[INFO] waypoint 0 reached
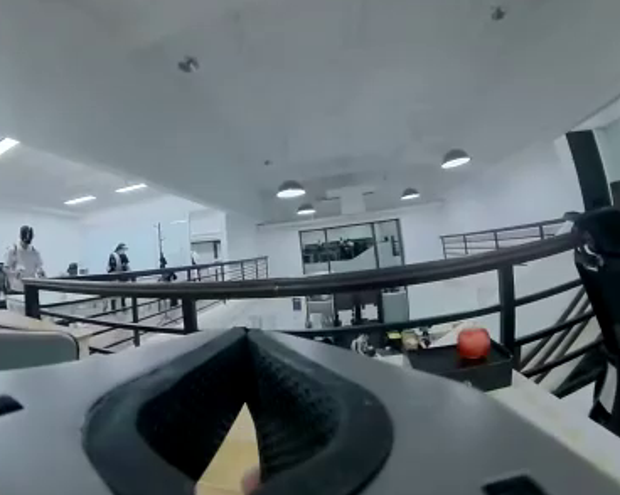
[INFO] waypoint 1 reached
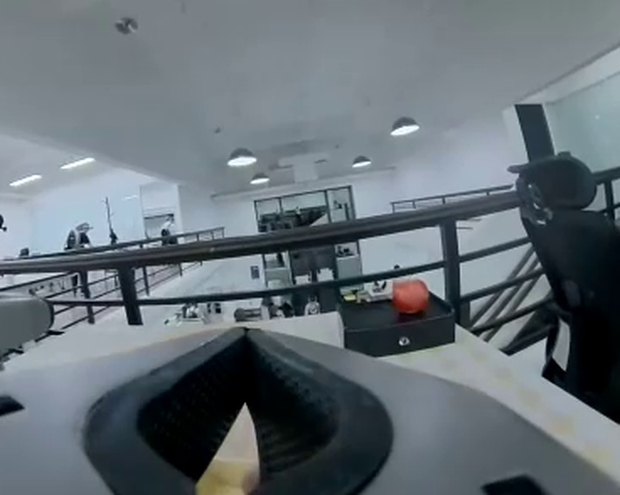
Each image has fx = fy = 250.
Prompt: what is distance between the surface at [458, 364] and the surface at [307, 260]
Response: about 7.77 metres

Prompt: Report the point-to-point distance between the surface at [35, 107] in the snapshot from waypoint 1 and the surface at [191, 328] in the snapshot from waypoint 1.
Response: about 2.98 metres

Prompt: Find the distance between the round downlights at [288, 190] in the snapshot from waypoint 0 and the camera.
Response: about 4.53 metres

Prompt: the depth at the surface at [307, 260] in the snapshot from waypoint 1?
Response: about 8.24 metres

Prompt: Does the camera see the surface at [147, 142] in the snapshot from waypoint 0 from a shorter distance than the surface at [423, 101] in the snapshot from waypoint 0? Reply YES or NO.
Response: YES

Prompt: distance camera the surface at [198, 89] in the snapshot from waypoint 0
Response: about 2.84 metres

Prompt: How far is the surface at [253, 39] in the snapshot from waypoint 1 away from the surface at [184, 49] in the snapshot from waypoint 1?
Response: about 0.95 metres

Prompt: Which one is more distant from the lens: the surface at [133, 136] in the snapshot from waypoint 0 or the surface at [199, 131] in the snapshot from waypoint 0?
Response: the surface at [199, 131] in the snapshot from waypoint 0

